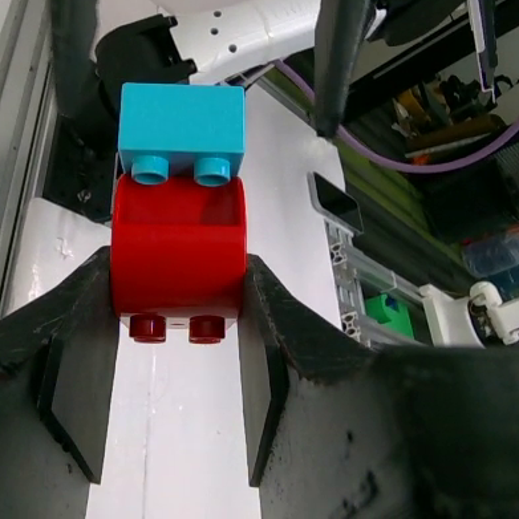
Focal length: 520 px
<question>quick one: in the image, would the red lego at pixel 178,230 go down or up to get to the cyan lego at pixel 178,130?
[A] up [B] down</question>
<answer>A</answer>
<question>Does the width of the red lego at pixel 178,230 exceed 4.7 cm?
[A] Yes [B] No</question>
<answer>B</answer>
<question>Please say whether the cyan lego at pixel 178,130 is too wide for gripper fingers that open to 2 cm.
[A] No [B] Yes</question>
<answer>B</answer>
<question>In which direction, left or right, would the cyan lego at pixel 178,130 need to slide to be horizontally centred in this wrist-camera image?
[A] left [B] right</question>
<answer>B</answer>
